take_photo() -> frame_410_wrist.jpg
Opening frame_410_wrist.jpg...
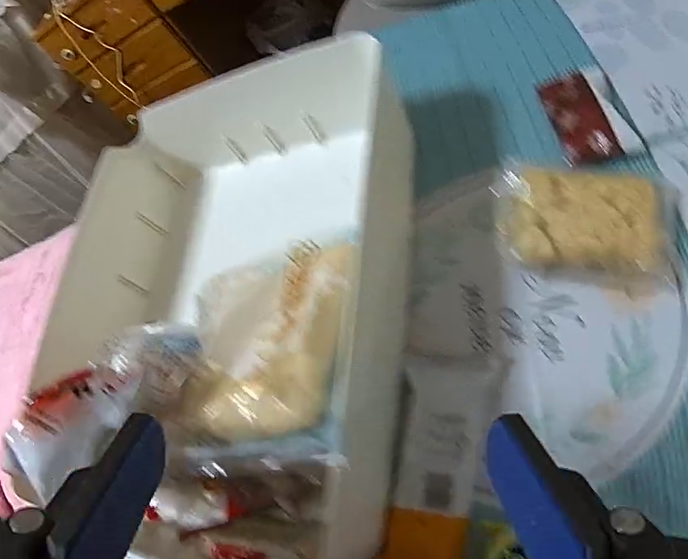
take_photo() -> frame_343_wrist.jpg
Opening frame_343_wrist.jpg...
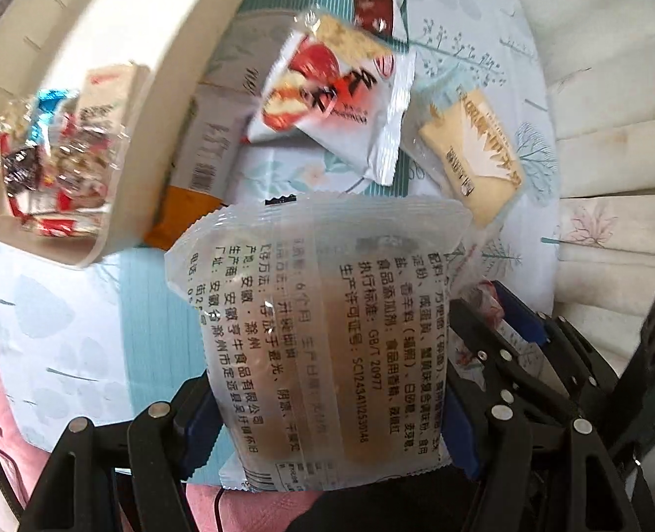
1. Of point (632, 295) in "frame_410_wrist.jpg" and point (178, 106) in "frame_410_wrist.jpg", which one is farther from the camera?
point (178, 106) in "frame_410_wrist.jpg"
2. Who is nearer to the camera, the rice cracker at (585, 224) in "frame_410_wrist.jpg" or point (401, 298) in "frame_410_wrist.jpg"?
the rice cracker at (585, 224) in "frame_410_wrist.jpg"
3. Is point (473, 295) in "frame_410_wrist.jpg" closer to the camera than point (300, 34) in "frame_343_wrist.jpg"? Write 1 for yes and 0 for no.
0
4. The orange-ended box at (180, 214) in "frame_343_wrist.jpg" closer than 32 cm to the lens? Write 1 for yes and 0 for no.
1
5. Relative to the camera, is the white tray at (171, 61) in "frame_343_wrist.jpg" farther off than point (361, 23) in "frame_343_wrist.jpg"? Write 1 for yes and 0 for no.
0
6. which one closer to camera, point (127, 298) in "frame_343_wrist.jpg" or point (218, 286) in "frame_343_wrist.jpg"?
point (218, 286) in "frame_343_wrist.jpg"
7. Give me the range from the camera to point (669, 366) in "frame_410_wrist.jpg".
around 21.4 cm
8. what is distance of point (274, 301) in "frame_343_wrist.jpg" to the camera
around 7.6 cm
